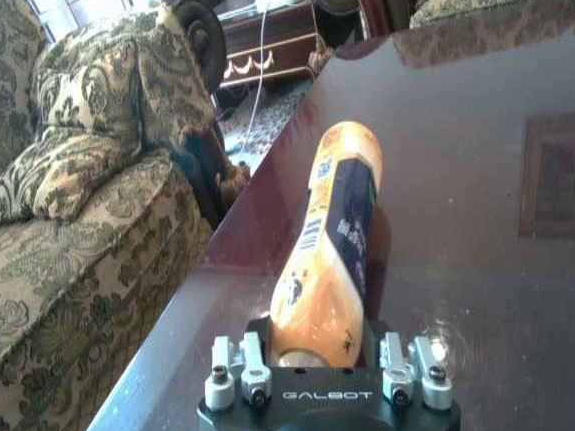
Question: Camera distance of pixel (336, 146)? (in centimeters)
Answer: About 26.8 cm.

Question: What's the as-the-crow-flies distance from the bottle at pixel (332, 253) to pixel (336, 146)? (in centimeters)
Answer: About 9.5 cm.

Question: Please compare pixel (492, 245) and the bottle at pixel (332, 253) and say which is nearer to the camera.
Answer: The bottle at pixel (332, 253).

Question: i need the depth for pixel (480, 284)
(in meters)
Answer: About 0.236 m.

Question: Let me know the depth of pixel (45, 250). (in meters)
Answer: About 0.648 m.

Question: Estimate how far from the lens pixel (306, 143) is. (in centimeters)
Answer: About 47.5 cm.

